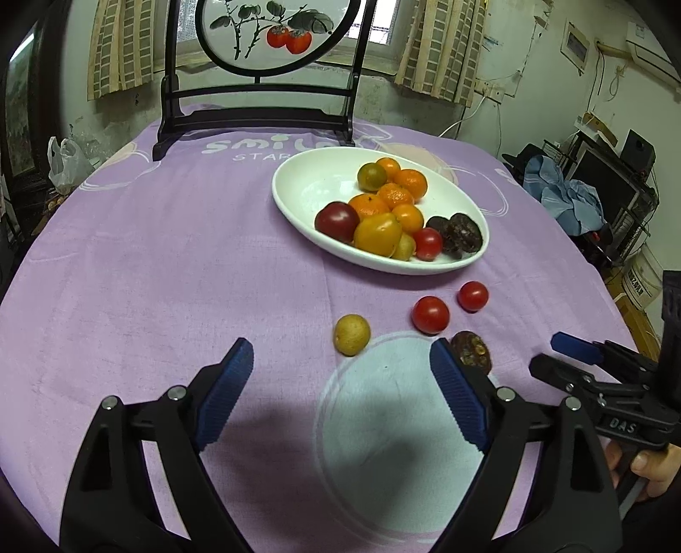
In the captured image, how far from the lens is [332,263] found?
0.765 feet

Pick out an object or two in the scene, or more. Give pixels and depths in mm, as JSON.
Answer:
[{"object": "white oval dish", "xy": [307, 179], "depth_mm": 311}, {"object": "small yellow fruit", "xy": [351, 335], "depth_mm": 168}, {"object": "purple tablecloth", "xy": [149, 255], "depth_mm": 197}, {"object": "dark red plum-looking fruit", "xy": [337, 221], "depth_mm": 213}]

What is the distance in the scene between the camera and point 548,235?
1.179ft

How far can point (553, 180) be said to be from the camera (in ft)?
2.844

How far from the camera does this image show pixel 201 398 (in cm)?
7.0

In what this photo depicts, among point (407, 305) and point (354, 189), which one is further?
point (354, 189)

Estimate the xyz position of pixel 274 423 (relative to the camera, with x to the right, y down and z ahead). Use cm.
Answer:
(-4.0, 9.3, 13.5)

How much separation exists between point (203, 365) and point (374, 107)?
112.5cm

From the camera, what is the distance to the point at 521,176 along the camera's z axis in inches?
36.87

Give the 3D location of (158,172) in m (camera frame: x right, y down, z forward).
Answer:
(-0.264, -0.141, 0.294)

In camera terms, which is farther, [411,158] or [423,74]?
[423,74]

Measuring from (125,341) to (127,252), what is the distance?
9.9 centimetres

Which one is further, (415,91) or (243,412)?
(415,91)

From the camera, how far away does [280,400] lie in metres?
0.146

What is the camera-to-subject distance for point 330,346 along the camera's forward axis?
0.180m

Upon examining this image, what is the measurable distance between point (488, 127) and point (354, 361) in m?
1.360

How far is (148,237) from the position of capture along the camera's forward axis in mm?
211

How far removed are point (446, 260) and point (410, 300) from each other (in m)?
0.065
